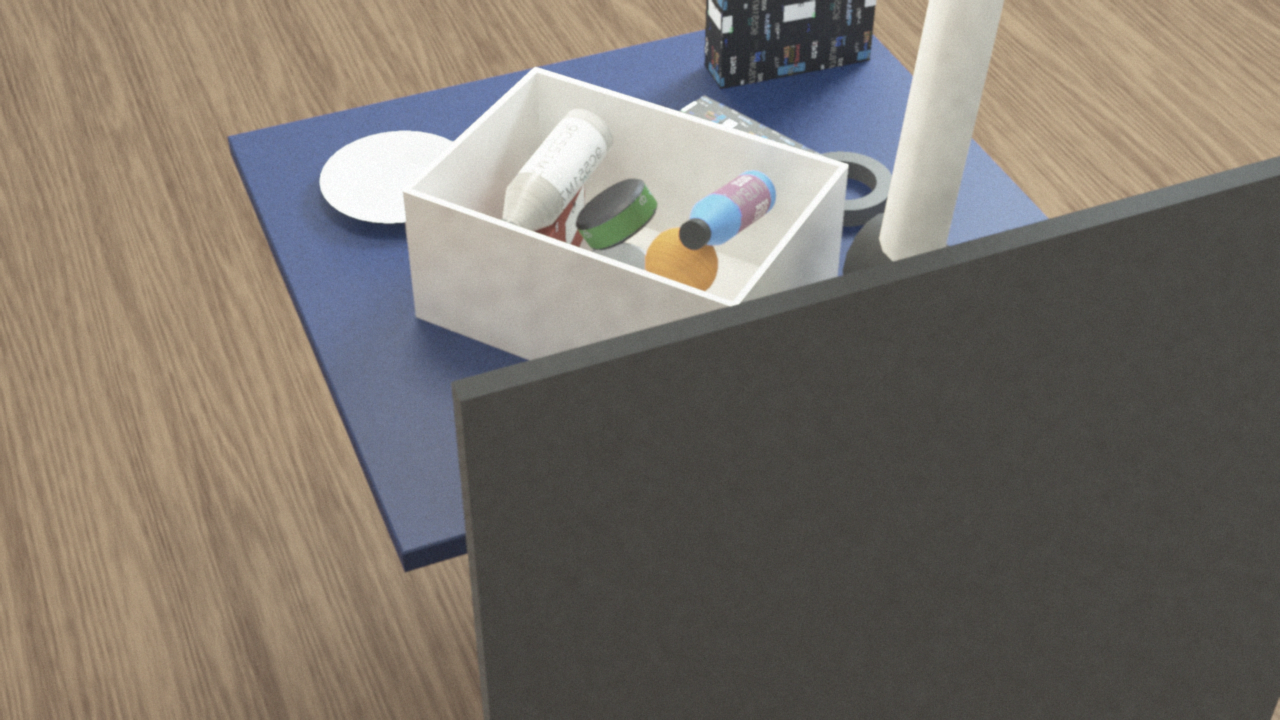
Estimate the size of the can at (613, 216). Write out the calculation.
Actual span ≈ 8.2 cm
Edges: (583, 236), (650, 192)
Span in the image = √((650 - 583)² + (236 - 192)²) = 80 px
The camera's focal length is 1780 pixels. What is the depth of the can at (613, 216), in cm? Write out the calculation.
Depth = focal length × actual span / span in the image = 1780 × 8.2 / 80 = 182.4 cm
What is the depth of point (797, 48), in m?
2.26
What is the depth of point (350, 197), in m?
2.08
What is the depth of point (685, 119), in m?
1.92
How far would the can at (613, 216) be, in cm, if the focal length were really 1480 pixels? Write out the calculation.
Depth = focal length × actual span / span in the image = 1480 × 8.2 / 80 = 151.7 cm
